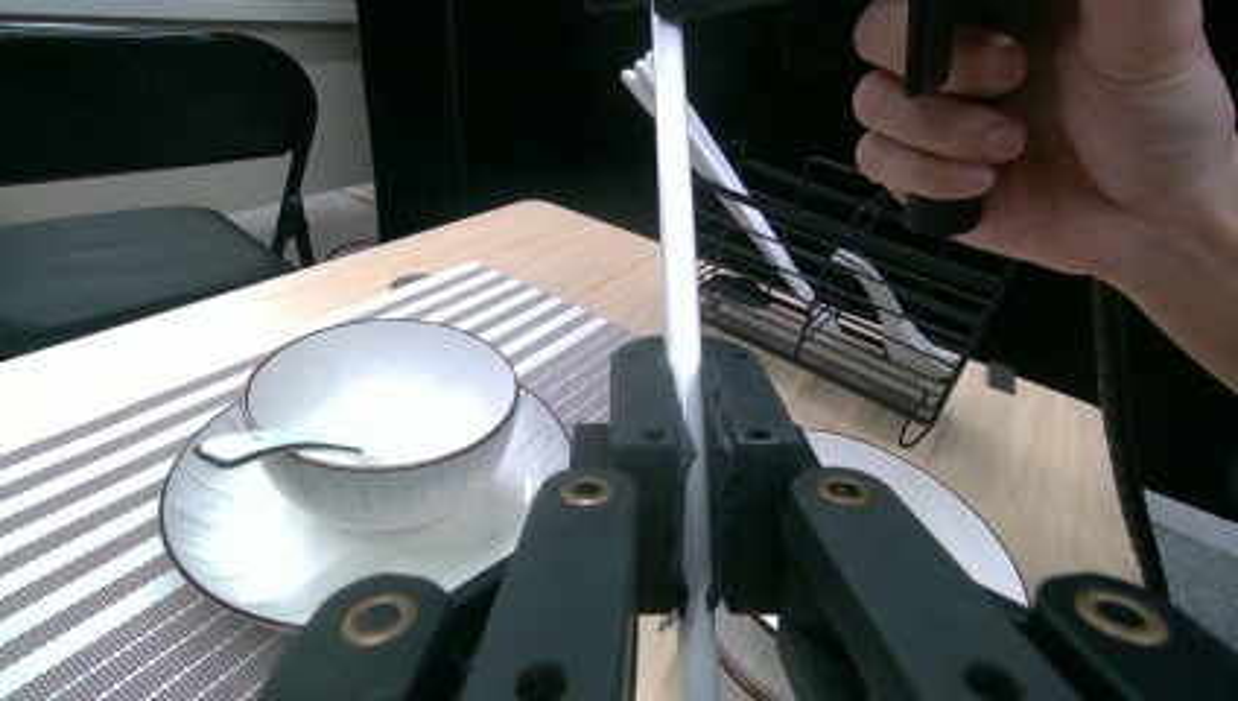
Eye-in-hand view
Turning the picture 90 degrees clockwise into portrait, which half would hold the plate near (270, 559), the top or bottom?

top

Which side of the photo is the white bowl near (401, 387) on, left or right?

left

